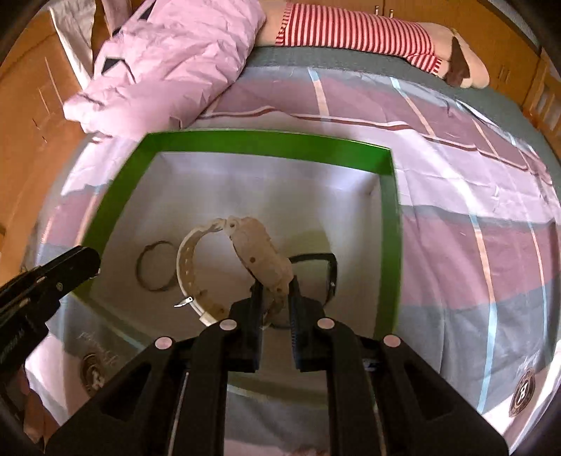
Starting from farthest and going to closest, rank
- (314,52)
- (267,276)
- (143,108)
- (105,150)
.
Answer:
(314,52) → (105,150) → (143,108) → (267,276)

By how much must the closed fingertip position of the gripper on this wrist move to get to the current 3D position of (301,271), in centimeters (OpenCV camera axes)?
(2.1, 0.3, 6.5)

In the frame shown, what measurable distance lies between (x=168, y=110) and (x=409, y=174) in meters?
0.363

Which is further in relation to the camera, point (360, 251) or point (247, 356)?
point (360, 251)

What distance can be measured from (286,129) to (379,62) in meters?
0.467

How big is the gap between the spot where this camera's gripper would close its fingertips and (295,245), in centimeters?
8.4

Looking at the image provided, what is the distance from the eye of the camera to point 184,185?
0.255 meters

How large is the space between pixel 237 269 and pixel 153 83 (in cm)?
36.6

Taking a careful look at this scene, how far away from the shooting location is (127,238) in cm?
21.5

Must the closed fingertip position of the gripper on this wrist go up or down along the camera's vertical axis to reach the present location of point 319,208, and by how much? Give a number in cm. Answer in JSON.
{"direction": "up", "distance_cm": 5.7}

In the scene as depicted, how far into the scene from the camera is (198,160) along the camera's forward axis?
0.240 meters

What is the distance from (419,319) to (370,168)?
6.20 inches

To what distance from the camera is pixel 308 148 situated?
0.636 feet

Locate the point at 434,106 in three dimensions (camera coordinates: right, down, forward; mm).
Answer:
(347, -269, 323)

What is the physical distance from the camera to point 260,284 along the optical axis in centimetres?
10.2

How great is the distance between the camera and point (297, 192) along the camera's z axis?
23.5cm

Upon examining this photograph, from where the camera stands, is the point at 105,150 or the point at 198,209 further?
the point at 105,150

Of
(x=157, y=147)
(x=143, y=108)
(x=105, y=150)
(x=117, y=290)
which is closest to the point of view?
(x=117, y=290)

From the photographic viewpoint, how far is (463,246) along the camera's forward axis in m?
0.189

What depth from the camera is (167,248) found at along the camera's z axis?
8.53 inches

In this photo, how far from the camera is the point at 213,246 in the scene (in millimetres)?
215

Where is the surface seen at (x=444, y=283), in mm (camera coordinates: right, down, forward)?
(179, 59, 175)

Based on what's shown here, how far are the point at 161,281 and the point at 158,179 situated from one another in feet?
0.451

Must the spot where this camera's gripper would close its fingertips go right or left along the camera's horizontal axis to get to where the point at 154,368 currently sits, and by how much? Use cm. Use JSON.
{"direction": "left", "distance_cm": 4.1}

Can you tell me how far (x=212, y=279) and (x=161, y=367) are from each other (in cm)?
14.9

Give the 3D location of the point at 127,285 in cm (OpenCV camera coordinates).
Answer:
(-17.2, 6.5, 19.8)
